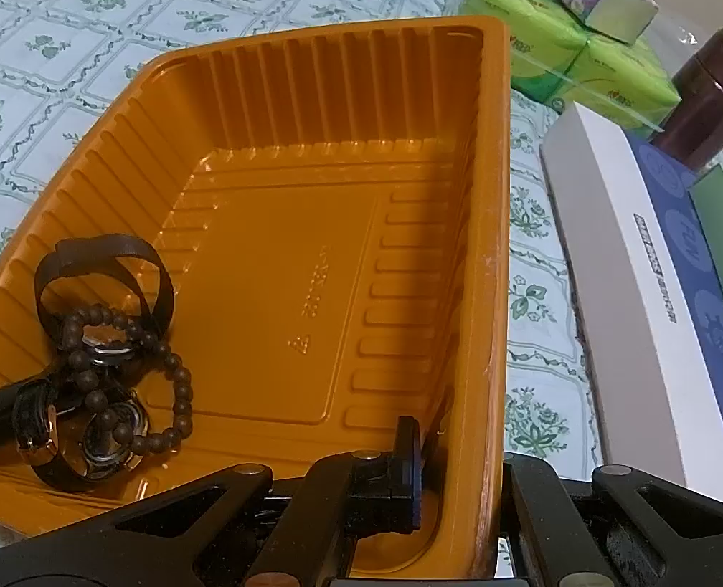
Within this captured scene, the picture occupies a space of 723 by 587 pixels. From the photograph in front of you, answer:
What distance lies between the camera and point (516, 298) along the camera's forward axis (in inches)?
12.67

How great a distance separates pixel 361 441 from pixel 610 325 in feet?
0.670

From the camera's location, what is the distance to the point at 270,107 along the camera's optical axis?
0.906ft

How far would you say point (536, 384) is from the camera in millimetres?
290

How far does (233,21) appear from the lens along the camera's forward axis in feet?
1.260

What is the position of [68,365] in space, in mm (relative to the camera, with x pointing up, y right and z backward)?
(-26, -111, -179)

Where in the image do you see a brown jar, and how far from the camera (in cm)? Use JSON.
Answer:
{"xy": [717, 102], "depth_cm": 47.7}

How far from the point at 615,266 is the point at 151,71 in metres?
0.303

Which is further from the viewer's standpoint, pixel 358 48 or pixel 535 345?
pixel 535 345

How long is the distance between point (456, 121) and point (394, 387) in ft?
0.466

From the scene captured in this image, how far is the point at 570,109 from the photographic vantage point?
0.407 m

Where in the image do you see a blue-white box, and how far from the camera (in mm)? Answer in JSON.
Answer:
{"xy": [717, 324], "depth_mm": 314}

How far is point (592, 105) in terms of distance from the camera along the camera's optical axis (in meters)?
0.484

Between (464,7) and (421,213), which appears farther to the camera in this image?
(464,7)

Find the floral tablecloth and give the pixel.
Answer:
[0,8]

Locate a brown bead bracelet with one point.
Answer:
(172, 374)

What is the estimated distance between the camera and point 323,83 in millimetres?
263

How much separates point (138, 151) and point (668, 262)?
1.108 ft

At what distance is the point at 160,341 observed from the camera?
0.677 ft

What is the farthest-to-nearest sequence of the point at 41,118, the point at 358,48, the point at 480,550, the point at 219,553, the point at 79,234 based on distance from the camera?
the point at 41,118
the point at 358,48
the point at 79,234
the point at 480,550
the point at 219,553

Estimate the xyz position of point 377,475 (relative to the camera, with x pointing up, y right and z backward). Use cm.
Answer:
(-3.3, 0.2, -9.3)

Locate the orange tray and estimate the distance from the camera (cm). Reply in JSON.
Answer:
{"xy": [258, 94], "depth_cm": 27.4}
